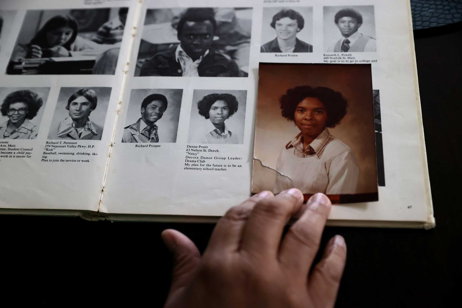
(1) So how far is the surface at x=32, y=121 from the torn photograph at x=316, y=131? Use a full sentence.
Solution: Going straight from the surface at x=32, y=121 to the torn photograph at x=316, y=131 covers 0.230 metres.
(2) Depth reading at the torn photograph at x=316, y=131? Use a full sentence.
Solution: The estimated depth of the torn photograph at x=316, y=131 from the camera is 0.362 metres.
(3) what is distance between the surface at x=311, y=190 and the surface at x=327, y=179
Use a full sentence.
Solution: The real-world distance between the surface at x=311, y=190 and the surface at x=327, y=179 is approximately 0.014 metres.
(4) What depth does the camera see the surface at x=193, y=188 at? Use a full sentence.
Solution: The surface at x=193, y=188 has a depth from the camera of 0.357 metres.
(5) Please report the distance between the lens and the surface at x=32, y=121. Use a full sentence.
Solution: In camera coordinates, the surface at x=32, y=121 has a depth of 0.393 metres.
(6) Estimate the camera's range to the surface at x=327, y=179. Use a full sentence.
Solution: The camera is separated from the surface at x=327, y=179 by 0.346 metres.
